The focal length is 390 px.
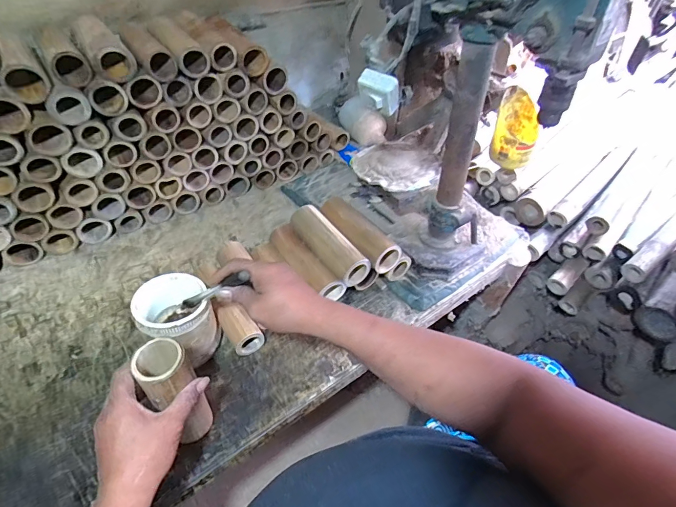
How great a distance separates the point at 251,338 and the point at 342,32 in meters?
0.805

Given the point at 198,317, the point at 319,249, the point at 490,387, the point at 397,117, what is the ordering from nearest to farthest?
the point at 490,387
the point at 198,317
the point at 319,249
the point at 397,117

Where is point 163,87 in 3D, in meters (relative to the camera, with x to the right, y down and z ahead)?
(-0.300, -0.288, 0.706)

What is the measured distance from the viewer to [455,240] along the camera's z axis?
2.452ft

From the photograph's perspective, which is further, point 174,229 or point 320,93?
point 320,93

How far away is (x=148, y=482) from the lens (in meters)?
0.394

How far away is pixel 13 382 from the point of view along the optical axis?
604mm

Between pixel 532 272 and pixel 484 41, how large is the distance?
2.300 ft

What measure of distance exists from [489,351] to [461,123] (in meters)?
0.361

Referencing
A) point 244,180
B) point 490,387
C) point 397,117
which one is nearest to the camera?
point 490,387

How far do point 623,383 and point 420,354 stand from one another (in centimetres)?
100.8

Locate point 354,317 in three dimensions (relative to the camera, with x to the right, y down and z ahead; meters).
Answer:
(0.020, 0.073, 0.448)

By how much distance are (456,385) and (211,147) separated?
67.3cm

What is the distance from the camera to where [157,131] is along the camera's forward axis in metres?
0.742

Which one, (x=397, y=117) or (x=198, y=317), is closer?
(x=198, y=317)

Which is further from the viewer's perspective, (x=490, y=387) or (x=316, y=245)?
(x=316, y=245)

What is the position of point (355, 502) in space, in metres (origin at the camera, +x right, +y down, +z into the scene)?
(0.016, 0.218, 0.343)

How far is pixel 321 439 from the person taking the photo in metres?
1.062

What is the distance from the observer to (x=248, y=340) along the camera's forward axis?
24.45 inches

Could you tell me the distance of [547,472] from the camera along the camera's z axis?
0.292 m

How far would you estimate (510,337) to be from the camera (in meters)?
1.036

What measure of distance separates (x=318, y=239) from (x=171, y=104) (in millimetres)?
362

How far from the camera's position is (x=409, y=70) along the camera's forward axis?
94.6 centimetres
